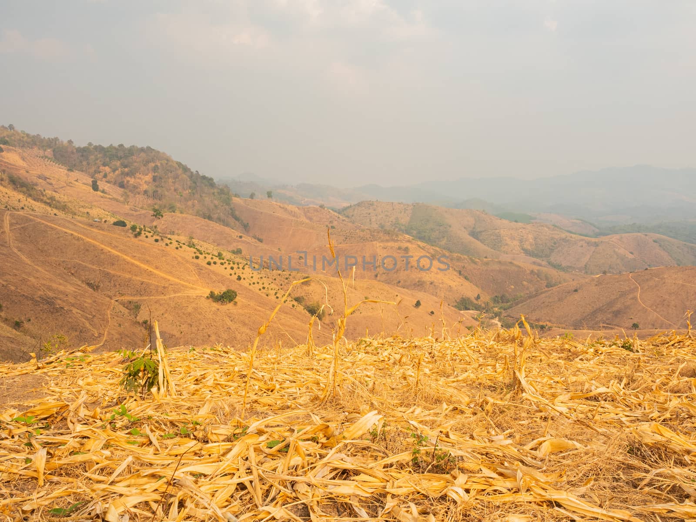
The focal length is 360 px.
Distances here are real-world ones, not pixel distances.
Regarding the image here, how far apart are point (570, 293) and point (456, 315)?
19.1 m

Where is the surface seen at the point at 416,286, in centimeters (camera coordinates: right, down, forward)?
(1157, 430, 6094)

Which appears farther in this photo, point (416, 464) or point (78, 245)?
point (78, 245)

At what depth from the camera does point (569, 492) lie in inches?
71.6

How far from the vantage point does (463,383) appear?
12.1ft

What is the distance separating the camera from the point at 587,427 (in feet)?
8.54

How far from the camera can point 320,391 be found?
315 cm

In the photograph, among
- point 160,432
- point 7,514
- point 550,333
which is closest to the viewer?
point 7,514

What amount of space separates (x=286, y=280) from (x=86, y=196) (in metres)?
44.0

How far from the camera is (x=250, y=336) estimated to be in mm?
26953

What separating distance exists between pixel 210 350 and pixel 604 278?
63.7 meters

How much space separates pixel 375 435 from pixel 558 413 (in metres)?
1.58

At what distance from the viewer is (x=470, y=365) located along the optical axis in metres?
4.24

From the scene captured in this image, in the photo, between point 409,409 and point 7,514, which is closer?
point 7,514

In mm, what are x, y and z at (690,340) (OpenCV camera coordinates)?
(4693, 1088, 4941)

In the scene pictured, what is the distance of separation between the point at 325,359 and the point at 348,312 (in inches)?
72.3

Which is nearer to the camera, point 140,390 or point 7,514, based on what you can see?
point 7,514

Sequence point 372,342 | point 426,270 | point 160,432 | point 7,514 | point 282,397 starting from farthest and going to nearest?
point 426,270, point 372,342, point 282,397, point 160,432, point 7,514

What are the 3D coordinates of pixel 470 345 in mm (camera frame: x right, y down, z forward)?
(1765, 1218, 5219)

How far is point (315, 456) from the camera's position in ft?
6.76

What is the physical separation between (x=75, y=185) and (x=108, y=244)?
140 ft

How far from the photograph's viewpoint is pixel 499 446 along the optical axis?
2.21 meters

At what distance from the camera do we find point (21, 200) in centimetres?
3875
